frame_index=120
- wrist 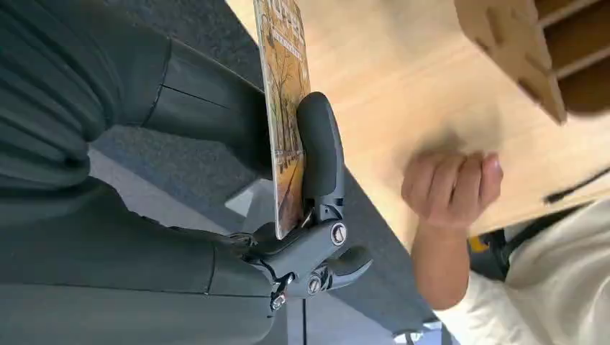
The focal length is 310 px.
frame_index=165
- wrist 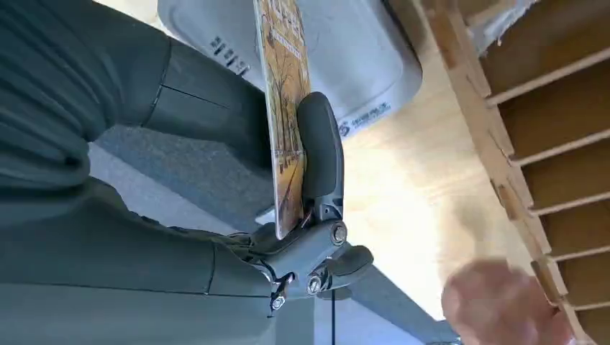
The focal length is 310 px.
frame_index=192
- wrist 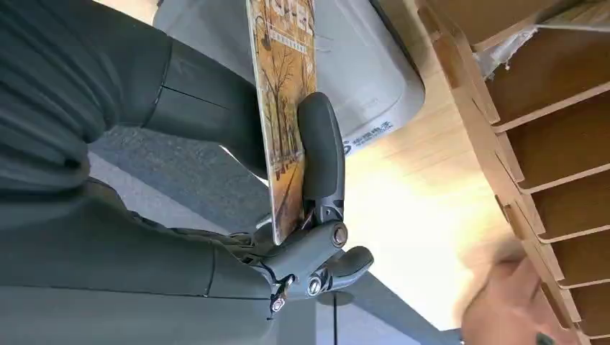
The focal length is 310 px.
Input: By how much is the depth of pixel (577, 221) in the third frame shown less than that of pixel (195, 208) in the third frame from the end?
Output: 1.50m
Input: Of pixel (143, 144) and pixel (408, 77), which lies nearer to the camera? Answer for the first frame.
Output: pixel (408, 77)
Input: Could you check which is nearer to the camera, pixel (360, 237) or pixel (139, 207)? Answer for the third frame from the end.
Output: pixel (139, 207)
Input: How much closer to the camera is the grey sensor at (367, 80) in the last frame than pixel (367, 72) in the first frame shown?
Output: 0.14m
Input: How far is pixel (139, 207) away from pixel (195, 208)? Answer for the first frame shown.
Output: 0.27m
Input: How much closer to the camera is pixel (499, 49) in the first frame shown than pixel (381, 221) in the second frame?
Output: 0.11m
